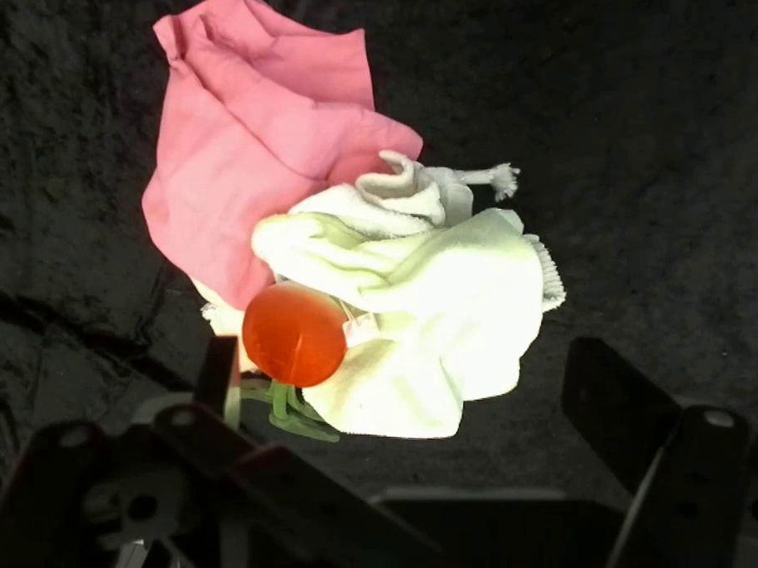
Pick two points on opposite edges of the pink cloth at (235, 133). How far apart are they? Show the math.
Actual size ≈ 21.0 cm
Endpoints: (144, 214), (353, 30)
Size in the image = √((353 - 144)² + (214 - 30)²) = 278 px
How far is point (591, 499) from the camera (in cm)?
58.3
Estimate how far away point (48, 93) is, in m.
0.51
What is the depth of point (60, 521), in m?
0.09
